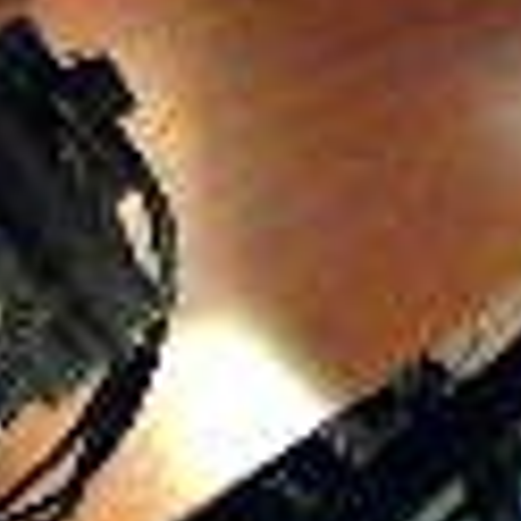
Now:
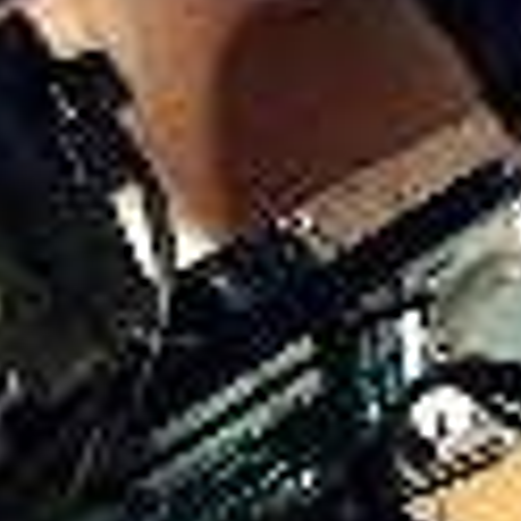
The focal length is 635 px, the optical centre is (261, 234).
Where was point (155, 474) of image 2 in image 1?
out of view
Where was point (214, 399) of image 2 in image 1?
out of view
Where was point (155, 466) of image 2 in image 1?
out of view
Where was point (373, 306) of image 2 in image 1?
out of view
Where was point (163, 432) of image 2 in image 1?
out of view
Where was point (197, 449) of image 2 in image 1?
out of view
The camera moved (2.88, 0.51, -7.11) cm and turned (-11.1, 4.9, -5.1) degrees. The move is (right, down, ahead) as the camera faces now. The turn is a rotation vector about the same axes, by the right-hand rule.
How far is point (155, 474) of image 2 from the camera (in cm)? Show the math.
Match in image 1: out of view, so can't triangulate
Depth by eye ≈ 34.3 cm
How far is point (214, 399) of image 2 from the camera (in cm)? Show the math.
Match in image 1: out of view, so can't triangulate
Depth by eye ≈ 34.4 cm
